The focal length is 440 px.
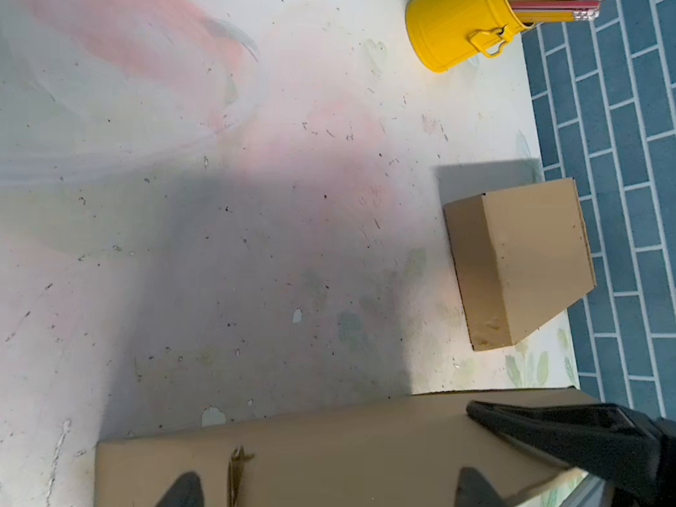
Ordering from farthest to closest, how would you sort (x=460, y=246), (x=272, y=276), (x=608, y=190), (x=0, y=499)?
(x=608, y=190) > (x=460, y=246) > (x=272, y=276) > (x=0, y=499)

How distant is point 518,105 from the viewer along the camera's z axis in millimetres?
719

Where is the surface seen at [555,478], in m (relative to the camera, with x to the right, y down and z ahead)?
(0.094, 0.090, 0.196)

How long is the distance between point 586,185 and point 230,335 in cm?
69.8

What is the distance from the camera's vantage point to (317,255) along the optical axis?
1.293ft

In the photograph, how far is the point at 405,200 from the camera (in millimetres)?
488

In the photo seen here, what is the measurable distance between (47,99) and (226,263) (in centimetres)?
15.3

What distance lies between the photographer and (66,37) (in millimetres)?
275

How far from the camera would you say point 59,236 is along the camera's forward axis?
26.1 cm

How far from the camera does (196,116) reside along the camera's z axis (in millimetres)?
330

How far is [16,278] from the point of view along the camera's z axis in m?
0.245

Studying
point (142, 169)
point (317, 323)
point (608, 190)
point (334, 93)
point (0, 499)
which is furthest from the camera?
point (608, 190)

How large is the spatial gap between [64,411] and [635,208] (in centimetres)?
80.4

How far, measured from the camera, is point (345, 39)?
455 millimetres

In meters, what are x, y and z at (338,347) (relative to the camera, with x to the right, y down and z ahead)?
(0.000, 0.079, 0.398)

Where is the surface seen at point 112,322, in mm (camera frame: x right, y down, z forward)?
(-143, 40, 276)

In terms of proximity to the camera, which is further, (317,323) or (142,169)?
(317,323)

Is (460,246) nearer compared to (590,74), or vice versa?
(460,246)

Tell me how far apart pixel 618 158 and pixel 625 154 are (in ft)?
0.034

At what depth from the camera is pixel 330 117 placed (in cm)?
42.7

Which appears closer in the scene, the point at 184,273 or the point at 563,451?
the point at 563,451

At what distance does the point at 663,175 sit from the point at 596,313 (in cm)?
23.3

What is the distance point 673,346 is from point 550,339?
0.635 ft
